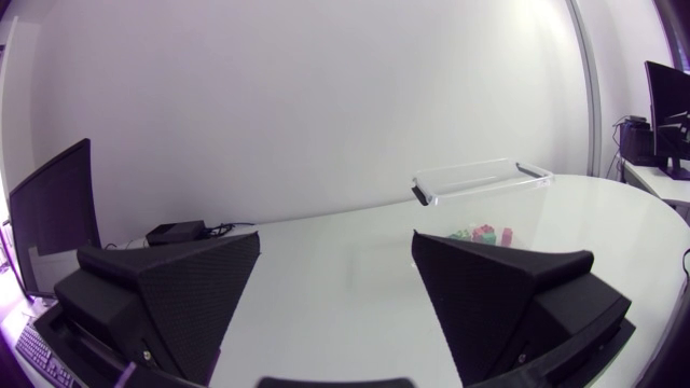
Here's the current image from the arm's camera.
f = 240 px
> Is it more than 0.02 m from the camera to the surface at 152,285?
Yep
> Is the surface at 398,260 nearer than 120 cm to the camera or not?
Yep
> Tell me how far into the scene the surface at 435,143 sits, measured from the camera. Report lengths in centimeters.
80.7 cm
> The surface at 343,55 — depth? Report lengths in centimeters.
72.6 cm
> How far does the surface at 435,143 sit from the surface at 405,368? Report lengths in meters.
0.721 m
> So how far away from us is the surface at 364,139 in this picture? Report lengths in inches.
31.3 in
